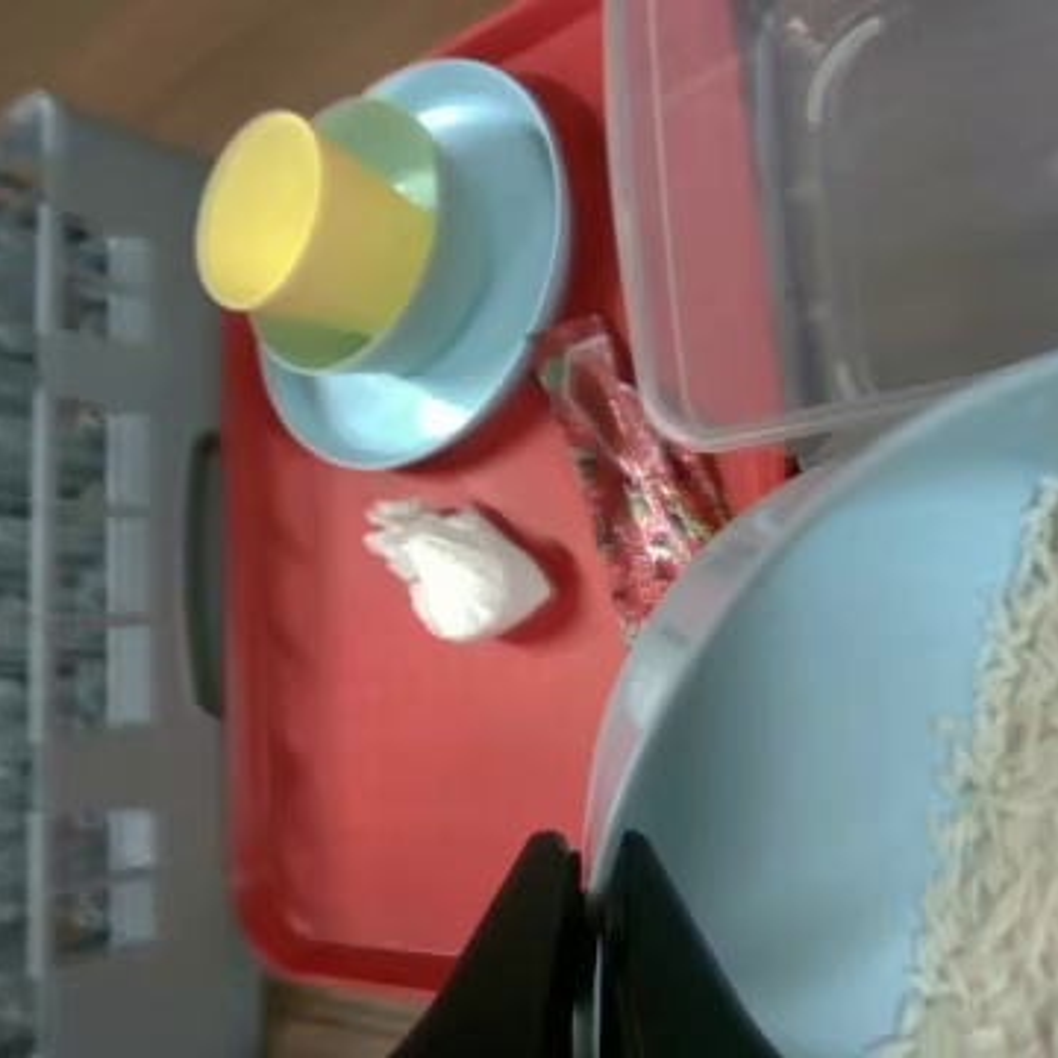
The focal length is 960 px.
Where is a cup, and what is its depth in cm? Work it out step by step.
Pixel: (312, 233)
Edge pixels: (212, 176), (401, 311)
Apparent span = √((401 - 212)² + (311 - 176)²) = 232 px
Actual span ≈ 9.0 cm
Distance from the camera = focal length · actual span / apparent span = 960 · 9.0 / 232 = 37.2 cm
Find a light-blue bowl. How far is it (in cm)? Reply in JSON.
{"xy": [809, 648], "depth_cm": 12.2}
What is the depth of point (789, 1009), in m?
0.125
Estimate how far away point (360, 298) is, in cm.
37.5
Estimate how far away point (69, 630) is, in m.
0.421
